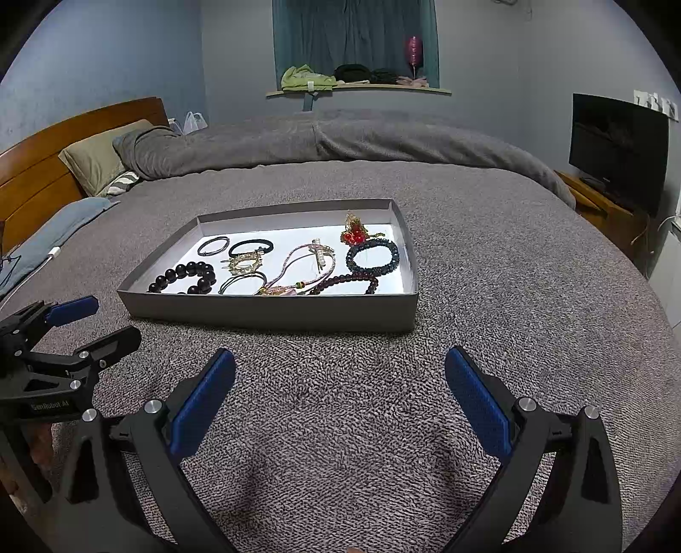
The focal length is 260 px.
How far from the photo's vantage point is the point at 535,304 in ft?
0.614

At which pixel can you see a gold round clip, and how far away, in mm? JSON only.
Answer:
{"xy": [245, 260], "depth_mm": 294}

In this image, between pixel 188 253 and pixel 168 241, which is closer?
pixel 168 241

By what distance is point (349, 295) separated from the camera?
173 millimetres

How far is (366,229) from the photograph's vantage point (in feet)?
1.016

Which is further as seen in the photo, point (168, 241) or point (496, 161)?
point (496, 161)

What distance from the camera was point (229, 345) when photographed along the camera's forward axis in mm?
186

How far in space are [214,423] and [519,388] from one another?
20.9 cm

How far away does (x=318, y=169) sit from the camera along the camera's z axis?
64.1 centimetres

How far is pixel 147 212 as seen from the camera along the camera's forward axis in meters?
0.556

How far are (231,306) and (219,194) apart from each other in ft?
1.582

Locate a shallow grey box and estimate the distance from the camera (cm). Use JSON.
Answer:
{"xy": [272, 312], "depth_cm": 18.8}

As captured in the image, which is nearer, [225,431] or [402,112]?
[225,431]

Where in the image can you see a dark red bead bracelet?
(347,283)

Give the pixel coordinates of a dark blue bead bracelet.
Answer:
(372,255)

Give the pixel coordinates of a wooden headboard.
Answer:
(50, 161)

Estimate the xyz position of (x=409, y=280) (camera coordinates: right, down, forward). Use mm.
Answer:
(60, 2, 214)

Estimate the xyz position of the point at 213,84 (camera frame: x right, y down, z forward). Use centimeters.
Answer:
(-120.3, -188.6, 181.0)

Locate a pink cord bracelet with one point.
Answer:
(299, 267)

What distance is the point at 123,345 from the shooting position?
0.403 feet

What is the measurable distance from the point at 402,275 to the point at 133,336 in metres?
0.230

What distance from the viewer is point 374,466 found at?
0.120m

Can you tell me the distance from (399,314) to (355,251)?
0.119 metres
